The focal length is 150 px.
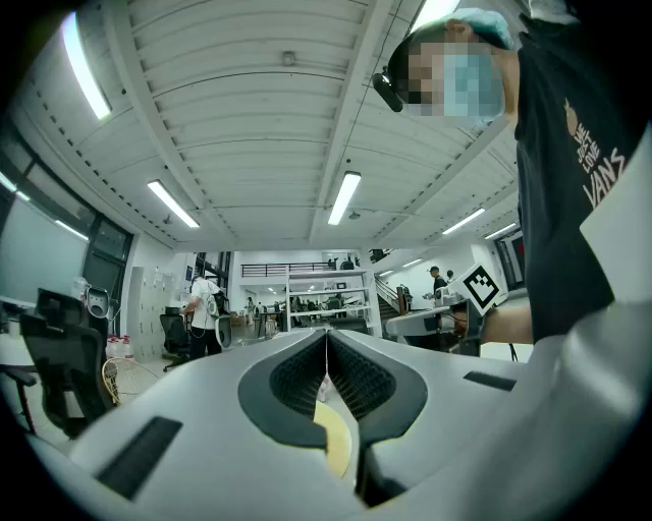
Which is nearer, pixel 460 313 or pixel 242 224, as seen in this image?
pixel 460 313

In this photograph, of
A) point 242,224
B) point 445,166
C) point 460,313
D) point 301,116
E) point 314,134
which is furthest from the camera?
point 242,224

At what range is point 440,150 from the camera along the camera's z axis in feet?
5.690

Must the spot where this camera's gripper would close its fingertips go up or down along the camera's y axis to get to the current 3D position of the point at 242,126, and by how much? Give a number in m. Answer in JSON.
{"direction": "up", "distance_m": 1.510}

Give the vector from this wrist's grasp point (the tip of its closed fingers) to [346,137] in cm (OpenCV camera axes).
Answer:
(24.1, -154.0, 152.9)

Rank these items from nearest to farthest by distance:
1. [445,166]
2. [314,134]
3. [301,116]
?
[301,116] < [314,134] < [445,166]

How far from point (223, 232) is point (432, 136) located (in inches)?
165.86

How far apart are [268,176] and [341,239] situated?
2920 millimetres

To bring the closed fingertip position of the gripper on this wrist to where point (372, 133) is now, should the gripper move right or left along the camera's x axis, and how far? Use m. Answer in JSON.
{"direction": "right", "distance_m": 0.559}

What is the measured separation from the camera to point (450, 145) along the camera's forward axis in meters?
1.613

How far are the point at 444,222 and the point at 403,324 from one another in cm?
517.6

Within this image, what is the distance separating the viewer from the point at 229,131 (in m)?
1.298

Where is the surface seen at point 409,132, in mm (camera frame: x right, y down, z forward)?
(1063, -1606, 1533)

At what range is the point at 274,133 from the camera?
4.801ft

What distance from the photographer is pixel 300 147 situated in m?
1.701

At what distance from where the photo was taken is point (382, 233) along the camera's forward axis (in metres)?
4.332

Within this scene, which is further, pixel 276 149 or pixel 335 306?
pixel 335 306

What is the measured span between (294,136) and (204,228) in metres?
3.153

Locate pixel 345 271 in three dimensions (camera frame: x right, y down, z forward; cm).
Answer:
(44.2, 35.1, 356.4)

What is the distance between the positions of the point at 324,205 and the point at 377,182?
103.1 cm

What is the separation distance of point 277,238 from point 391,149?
11.296 feet

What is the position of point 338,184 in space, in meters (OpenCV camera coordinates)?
(0.198, -1.208, 2.445)

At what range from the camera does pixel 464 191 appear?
2.582 meters

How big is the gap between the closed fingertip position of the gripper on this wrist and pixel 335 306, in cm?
343.2

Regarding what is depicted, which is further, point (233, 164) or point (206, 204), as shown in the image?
point (206, 204)

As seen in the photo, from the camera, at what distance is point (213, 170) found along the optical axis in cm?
174.1

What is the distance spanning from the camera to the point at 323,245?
446.9cm
